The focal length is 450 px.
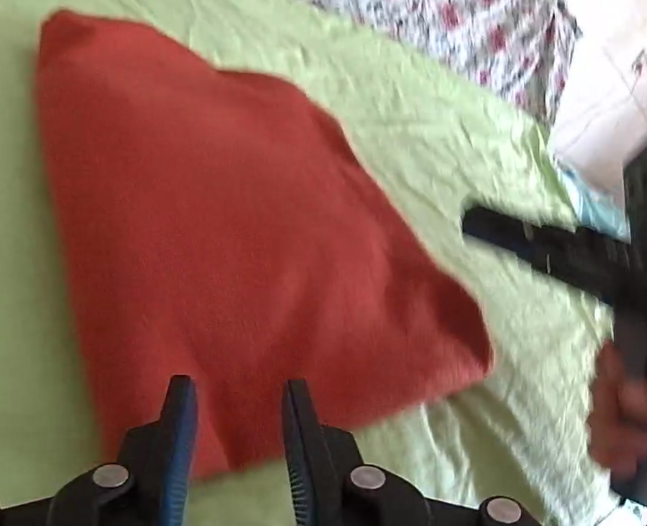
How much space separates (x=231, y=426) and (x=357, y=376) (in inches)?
2.93

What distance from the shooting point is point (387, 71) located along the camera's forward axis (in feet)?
1.99

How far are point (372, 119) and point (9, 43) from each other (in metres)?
0.38

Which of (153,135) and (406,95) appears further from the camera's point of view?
(406,95)

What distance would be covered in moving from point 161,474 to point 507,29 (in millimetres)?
1005

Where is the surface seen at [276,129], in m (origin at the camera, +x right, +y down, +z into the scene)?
(-0.033, -0.100, 0.326)

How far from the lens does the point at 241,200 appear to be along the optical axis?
0.25m

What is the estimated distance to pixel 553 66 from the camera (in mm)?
903

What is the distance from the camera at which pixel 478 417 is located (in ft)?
0.94

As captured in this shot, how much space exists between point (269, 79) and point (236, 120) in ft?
0.31

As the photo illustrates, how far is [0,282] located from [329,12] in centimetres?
59.9

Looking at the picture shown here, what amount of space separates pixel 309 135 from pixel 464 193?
0.24 metres

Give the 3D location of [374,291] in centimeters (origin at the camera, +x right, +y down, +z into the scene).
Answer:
(3.1, 1.7, 27.0)

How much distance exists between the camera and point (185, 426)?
0.09 meters

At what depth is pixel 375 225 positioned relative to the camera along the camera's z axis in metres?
0.32

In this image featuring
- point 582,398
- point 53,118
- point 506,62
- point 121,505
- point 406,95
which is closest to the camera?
point 121,505

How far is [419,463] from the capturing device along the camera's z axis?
0.795 ft

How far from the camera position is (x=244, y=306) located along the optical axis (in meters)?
0.21

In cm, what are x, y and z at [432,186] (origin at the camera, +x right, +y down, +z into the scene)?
(12.2, -8.3, 48.6)

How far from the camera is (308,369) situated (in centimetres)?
21.2

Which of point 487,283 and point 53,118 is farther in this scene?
point 487,283

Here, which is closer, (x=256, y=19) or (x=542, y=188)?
(x=256, y=19)

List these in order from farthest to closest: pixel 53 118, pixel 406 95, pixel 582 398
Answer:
pixel 406 95 → pixel 582 398 → pixel 53 118
